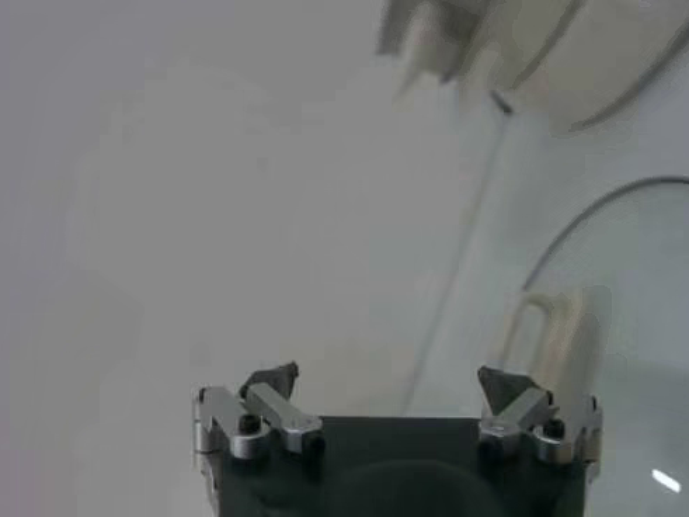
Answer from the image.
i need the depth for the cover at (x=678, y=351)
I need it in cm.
24.9 centimeters
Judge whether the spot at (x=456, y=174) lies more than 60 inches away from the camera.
No
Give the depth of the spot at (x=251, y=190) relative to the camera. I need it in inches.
26.3 inches
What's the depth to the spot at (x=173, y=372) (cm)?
65.0 centimeters
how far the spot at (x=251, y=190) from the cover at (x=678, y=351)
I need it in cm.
54.8 centimeters
